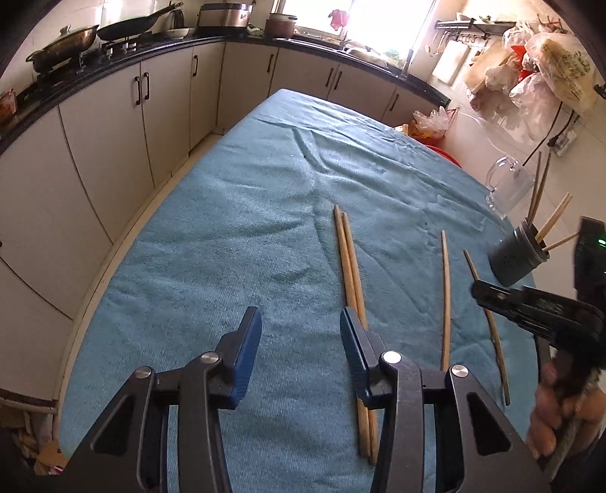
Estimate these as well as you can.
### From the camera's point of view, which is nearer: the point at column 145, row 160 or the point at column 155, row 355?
The point at column 155, row 355 is nearer the lens.

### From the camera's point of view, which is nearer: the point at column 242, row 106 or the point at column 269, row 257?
The point at column 269, row 257 is nearer the lens.

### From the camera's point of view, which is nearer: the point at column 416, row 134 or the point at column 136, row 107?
The point at column 136, row 107 is nearer the lens.

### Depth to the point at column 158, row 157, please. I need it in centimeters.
It's roughly 95.5 cm from the lens.

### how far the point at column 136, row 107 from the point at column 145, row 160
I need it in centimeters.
~28.9 cm

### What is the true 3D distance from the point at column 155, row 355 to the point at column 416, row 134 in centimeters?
Just about 140.8 cm.

